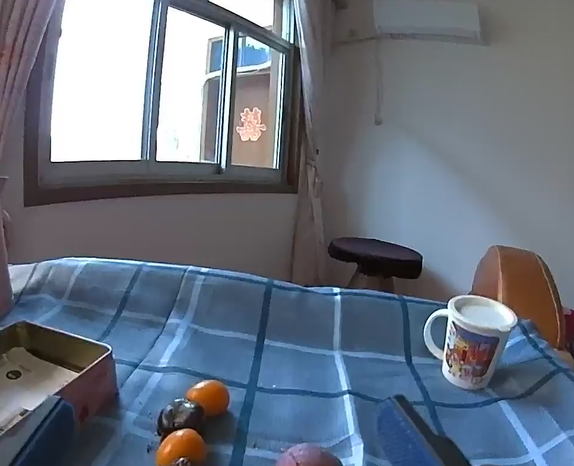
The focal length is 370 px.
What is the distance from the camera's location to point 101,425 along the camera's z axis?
0.253 m

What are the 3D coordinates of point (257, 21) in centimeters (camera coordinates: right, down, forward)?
(-13.3, -149.1, 223.4)

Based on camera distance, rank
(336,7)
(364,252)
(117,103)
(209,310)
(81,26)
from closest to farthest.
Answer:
(209,310) → (81,26) → (117,103) → (364,252) → (336,7)

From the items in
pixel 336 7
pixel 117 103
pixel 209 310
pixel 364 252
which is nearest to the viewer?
pixel 209 310

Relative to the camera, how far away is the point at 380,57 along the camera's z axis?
2484mm

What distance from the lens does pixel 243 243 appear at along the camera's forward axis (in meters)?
2.203

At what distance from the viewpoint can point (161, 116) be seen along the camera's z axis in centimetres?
165.0

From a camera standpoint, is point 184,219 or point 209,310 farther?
point 184,219

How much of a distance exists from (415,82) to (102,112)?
207.4cm

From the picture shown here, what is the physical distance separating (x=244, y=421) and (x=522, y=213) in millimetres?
2446

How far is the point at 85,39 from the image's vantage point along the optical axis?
1.203m

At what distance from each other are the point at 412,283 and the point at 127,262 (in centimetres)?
233.8

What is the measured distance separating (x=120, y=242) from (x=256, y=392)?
1.293 metres

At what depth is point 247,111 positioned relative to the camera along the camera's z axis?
2.260 metres

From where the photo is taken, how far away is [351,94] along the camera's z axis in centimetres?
265.2

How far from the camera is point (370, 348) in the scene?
0.471m

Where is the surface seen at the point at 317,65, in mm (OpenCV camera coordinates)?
(256, -1191, 2386)

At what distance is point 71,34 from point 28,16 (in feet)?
1.147

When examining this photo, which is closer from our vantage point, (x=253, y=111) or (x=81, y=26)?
(x=81, y=26)

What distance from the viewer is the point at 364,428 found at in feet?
0.981

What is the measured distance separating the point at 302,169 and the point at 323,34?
3.549 feet

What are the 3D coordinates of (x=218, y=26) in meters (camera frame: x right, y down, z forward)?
(-0.339, -1.230, 1.862)

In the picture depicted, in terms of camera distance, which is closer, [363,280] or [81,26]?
[81,26]
